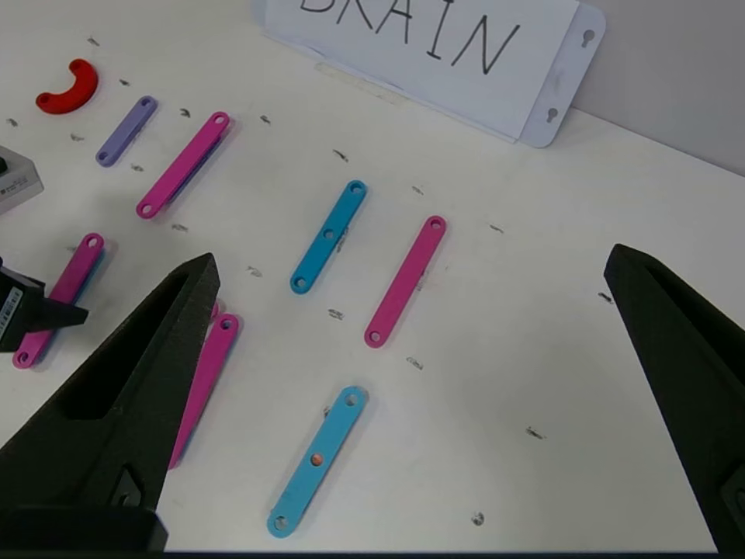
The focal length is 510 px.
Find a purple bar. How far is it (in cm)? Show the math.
Location: (127, 131)
Edges: (101, 165), (152, 97)
Size in pixels = √((152 - 101)² + (165 - 97)²) = 85 px
Real size ≈ 8.7 cm
Distance from the camera = focal length × real size / size in pixels = 510 × 8.7 / 85 = 52.2 cm
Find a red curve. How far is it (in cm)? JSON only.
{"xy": [85, 89], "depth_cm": 52.4}
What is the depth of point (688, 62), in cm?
38.6
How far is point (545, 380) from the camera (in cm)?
39.3
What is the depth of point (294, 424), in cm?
39.5
